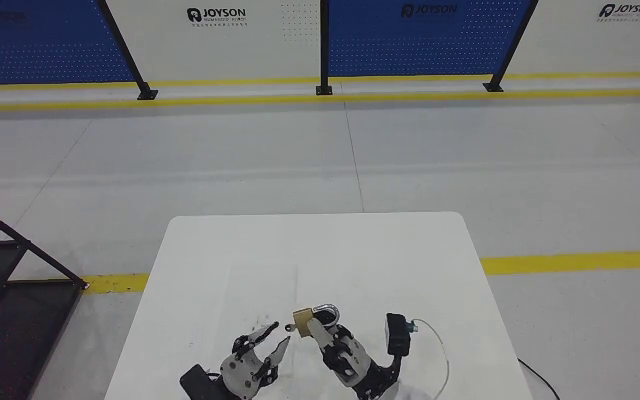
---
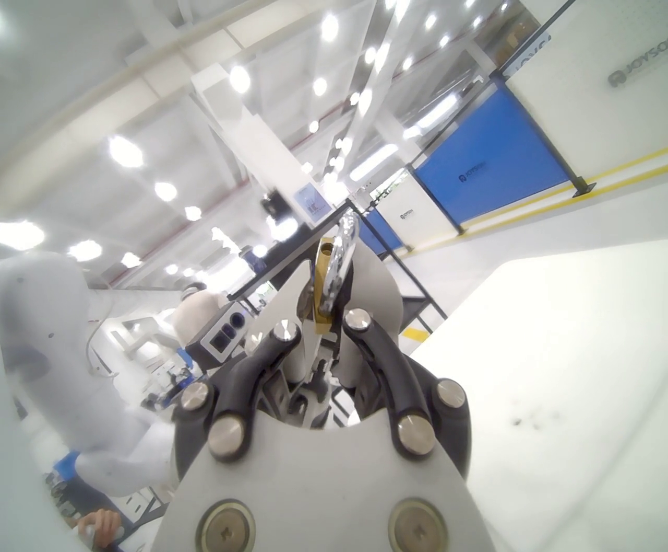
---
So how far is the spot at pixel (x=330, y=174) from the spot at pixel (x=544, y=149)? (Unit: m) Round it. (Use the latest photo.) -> 5.9 meters
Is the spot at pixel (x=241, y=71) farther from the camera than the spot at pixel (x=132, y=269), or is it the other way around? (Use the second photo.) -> the spot at pixel (x=132, y=269)
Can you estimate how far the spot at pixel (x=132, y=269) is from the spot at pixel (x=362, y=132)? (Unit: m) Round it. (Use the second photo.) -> 6.7 meters
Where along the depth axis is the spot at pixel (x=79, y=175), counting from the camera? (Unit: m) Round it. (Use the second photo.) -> 3.4 meters
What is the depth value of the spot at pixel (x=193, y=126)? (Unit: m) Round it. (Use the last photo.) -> 4.1 meters
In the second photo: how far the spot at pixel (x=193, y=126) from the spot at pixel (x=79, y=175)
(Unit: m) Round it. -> 1.8 meters
